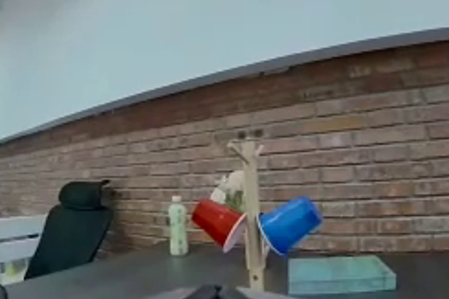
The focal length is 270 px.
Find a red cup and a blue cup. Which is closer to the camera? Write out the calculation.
Red cup: at (217, 219), depth ≈ 42.8 cm
Blue cup: at (284, 226), depth ≈ 38.0 cm
Depths: 38.0 < 42.8
Answer: blue cup
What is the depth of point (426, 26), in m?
0.65
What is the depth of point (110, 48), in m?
1.35
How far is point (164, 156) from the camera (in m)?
1.28
